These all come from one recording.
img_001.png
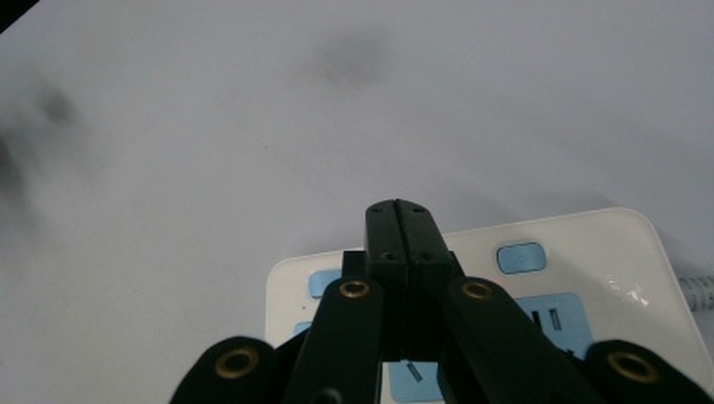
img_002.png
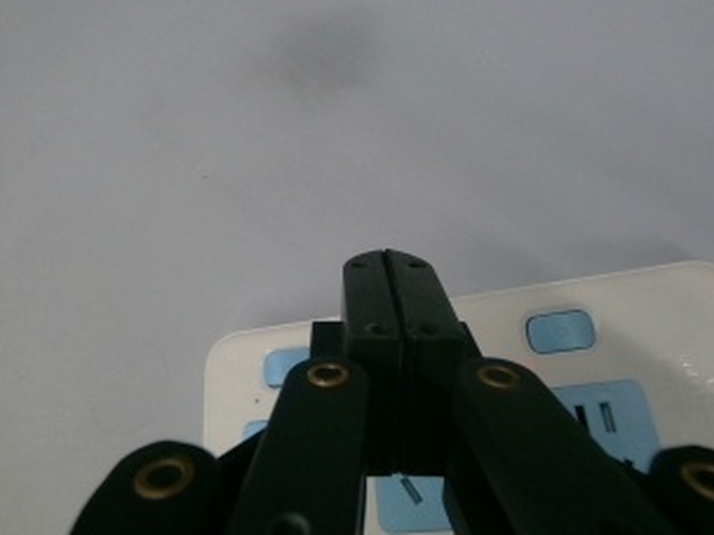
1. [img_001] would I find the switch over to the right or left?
right
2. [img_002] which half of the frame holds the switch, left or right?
right
